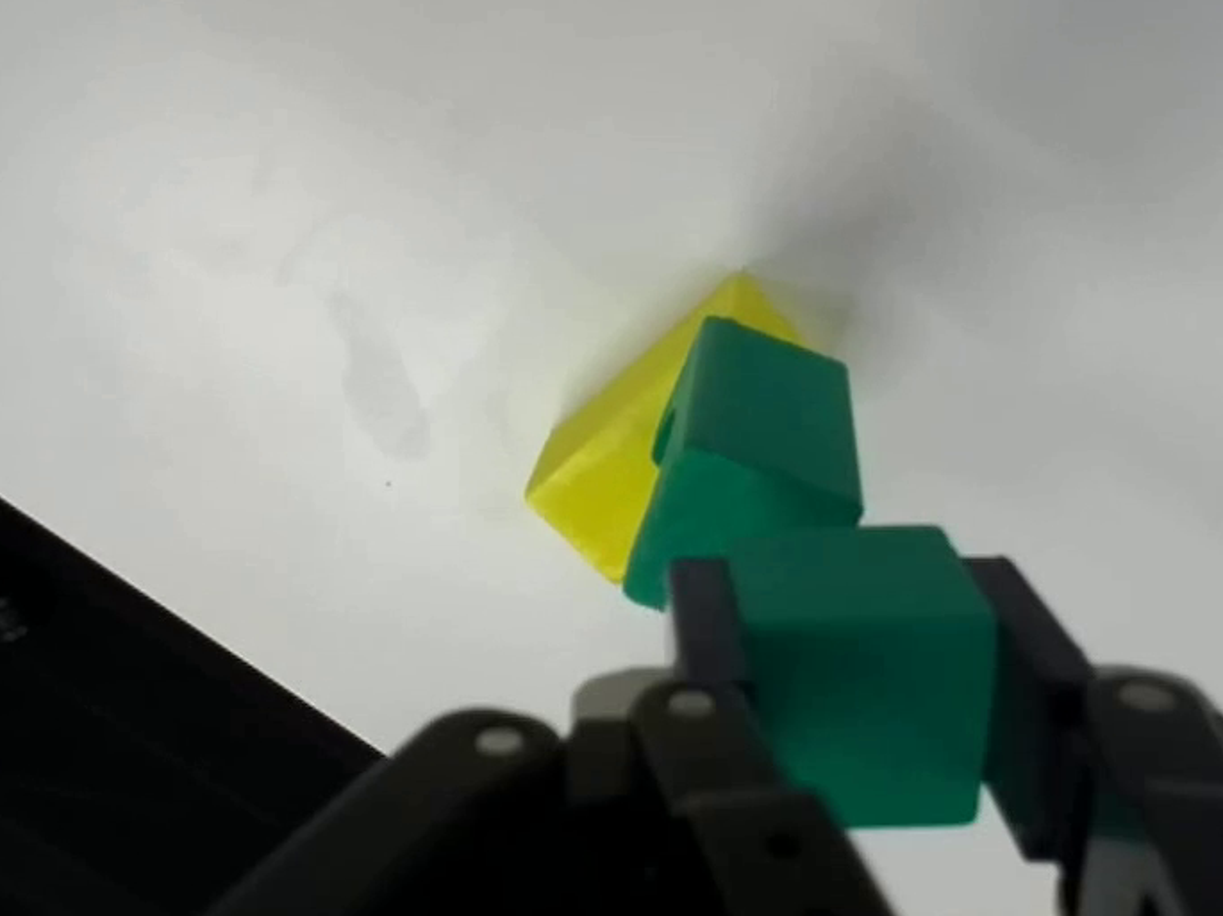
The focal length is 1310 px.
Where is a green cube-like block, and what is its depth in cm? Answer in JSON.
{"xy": [866, 615], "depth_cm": 15.0}
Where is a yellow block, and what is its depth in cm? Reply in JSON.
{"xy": [597, 472], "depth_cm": 26.5}
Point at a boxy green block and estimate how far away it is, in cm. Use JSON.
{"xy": [756, 433], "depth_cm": 20.7}
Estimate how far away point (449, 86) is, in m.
0.265
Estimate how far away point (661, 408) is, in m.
0.257
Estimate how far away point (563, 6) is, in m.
0.255
